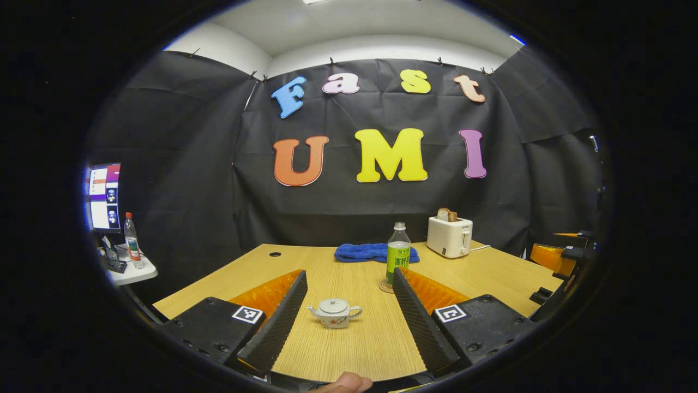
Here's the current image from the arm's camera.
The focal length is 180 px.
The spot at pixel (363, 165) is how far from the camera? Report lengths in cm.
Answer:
Close to 79.8 centimeters.
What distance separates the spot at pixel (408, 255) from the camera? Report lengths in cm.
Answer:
The depth is 38.3 centimeters.
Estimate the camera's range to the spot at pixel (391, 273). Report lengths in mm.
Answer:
389 millimeters or so.
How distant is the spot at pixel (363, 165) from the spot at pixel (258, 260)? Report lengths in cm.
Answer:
It's about 66.4 centimeters.
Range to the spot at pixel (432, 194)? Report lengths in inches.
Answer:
28.8 inches.
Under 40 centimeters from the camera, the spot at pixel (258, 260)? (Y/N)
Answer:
N
